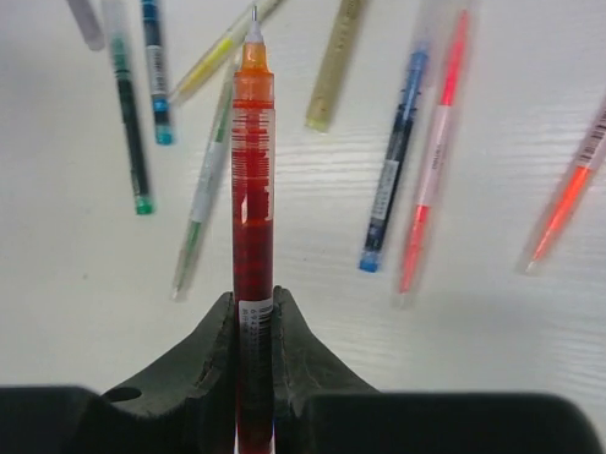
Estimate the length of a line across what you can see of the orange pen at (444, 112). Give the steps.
Physical size ≈ 14.0 cm
Opposite edges: (405, 293), (467, 8)
Apparent size = √((467 − 405)² + (293 − 8)²) = 292 px
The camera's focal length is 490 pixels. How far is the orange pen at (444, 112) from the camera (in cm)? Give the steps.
Depth = focal length × physical size / apparent size = 490 × 14.0 / 292 = 23.5 cm
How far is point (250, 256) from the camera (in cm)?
11.0
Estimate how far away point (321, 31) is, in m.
0.257
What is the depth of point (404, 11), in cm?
23.9
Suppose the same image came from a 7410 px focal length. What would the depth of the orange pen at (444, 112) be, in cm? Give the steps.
Depth = focal length × physical size / apparent size = 7410 × 14.0 / 292 = 355.3 cm
